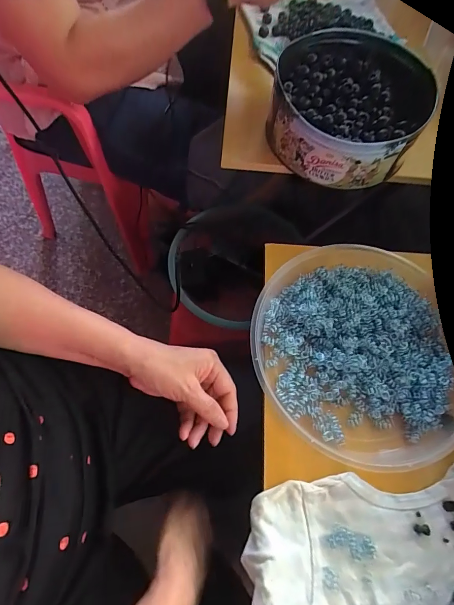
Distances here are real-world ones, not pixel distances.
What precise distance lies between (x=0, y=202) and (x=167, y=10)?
2.919 feet

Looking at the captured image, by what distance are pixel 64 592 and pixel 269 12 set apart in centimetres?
80.9

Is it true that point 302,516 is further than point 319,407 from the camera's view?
No

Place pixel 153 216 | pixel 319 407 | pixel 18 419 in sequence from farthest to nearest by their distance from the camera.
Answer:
pixel 153 216 → pixel 319 407 → pixel 18 419

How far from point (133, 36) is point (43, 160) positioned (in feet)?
1.286

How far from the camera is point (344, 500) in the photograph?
32.8 cm

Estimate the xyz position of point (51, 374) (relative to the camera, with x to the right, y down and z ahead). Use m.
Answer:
(-0.188, 0.077, 0.377)

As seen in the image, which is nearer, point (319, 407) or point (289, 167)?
point (319, 407)

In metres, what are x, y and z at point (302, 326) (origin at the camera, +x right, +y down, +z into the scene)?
(0.083, 0.026, 0.391)

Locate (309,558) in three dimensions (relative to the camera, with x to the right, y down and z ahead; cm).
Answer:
(7.2, 22.4, 31.0)

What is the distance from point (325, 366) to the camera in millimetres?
375

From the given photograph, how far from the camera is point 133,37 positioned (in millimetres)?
465

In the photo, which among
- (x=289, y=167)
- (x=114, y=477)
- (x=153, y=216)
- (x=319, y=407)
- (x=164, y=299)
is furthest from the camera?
(x=164, y=299)

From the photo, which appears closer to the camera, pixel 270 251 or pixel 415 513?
pixel 415 513

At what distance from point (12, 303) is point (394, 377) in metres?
0.382

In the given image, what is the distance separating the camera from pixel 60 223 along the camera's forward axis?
1.063 meters

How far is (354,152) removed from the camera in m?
0.389

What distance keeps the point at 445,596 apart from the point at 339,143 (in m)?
0.437

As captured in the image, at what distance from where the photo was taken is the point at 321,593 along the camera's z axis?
29.9 cm

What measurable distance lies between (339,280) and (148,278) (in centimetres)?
60.5

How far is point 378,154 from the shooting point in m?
0.393

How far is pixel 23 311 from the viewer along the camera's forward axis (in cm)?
33.2

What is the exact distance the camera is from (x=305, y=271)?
1.365 feet
